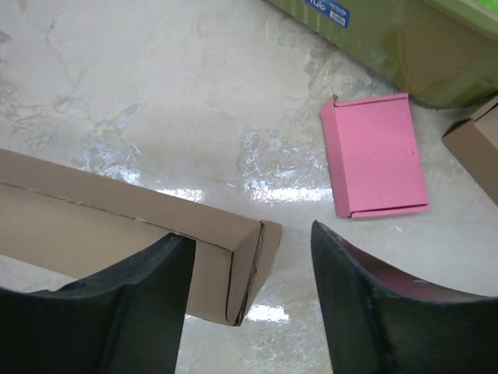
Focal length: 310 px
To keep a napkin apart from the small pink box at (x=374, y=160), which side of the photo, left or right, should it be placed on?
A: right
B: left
B
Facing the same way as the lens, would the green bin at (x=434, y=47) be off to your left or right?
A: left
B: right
B
